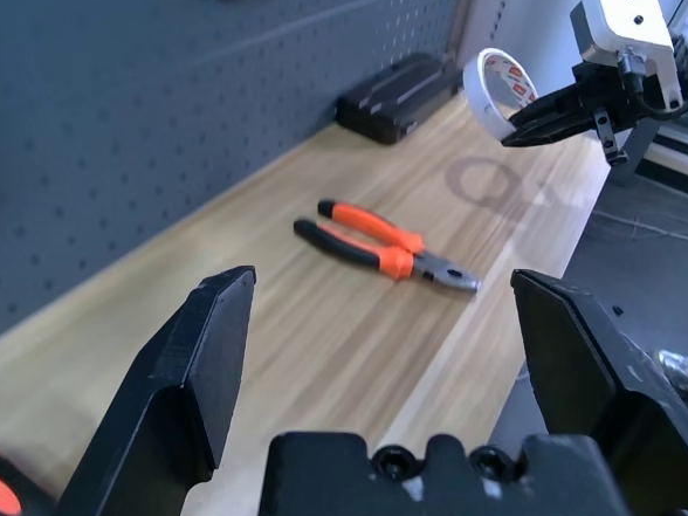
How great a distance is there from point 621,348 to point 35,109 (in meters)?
0.294

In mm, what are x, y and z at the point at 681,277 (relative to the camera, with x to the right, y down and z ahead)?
(957, 56, 1273)

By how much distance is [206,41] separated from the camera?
327 mm

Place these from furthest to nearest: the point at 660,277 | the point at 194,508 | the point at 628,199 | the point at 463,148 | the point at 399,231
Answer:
the point at 628,199 > the point at 660,277 > the point at 463,148 > the point at 399,231 > the point at 194,508

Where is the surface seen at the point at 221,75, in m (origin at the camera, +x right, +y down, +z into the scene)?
(-0.094, -0.141, 0.353)

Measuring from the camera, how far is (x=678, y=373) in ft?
3.269

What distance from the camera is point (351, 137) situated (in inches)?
20.08

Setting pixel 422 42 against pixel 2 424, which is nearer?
pixel 2 424

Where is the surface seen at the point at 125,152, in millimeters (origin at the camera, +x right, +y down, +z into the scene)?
(-148, -72, 311)

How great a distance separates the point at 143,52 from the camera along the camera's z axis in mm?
290

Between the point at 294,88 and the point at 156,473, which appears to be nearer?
the point at 156,473

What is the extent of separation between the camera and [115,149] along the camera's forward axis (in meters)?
0.304

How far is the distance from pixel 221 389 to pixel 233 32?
1.055ft

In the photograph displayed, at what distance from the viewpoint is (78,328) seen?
305 mm

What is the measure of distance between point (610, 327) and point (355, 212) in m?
0.310

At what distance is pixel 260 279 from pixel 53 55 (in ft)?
0.608

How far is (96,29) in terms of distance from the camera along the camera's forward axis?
260 mm

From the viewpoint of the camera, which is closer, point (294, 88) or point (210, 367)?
point (210, 367)

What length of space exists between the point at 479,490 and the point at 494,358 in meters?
0.275

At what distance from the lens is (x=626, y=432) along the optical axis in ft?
0.257

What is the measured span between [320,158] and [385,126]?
0.081 m

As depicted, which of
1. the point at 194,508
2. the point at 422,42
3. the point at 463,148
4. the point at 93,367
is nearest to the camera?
the point at 194,508

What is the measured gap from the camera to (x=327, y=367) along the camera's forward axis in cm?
29.8
